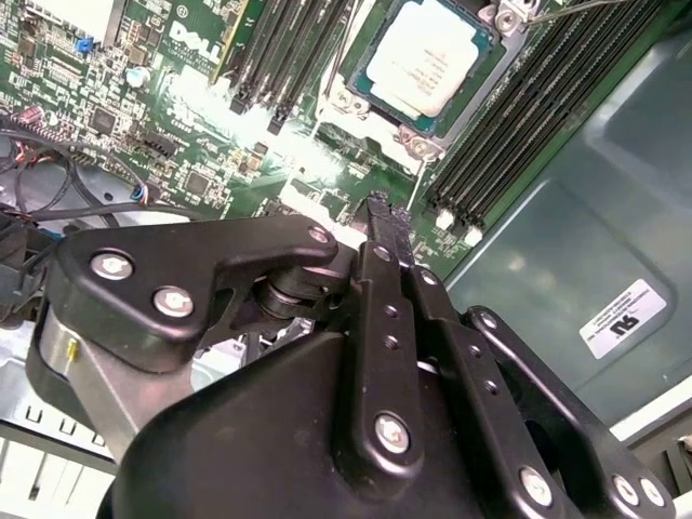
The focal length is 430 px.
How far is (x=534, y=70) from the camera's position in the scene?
21.0cm

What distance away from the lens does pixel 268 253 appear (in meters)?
0.097

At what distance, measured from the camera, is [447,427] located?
79 millimetres

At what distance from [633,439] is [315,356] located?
110mm

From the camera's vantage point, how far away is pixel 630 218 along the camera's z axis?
171mm

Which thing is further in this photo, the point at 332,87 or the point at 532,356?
the point at 332,87

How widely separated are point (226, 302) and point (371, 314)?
0.033 meters

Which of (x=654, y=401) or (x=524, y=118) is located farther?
(x=524, y=118)

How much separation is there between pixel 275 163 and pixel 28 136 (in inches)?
5.29

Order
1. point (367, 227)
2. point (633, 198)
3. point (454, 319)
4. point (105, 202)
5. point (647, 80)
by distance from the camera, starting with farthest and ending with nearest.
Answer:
1. point (105, 202)
2. point (647, 80)
3. point (633, 198)
4. point (367, 227)
5. point (454, 319)

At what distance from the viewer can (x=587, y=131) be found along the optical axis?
221 mm

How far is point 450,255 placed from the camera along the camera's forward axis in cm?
27.0

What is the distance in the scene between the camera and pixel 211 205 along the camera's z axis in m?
0.258

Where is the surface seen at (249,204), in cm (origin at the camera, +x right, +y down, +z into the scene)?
(-5.7, -3.1, 25.7)

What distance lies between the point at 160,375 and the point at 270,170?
0.188 m

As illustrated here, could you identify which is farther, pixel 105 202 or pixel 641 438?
pixel 105 202

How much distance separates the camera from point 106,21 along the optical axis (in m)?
0.200

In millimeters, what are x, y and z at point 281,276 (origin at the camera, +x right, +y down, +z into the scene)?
(-16, 5, 107)

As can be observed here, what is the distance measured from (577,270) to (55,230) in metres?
0.304

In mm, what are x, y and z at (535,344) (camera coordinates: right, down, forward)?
(83, 38, 185)

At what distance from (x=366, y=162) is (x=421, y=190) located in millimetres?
36

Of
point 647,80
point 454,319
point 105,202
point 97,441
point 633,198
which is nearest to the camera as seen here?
point 454,319

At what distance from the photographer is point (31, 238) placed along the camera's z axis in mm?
213
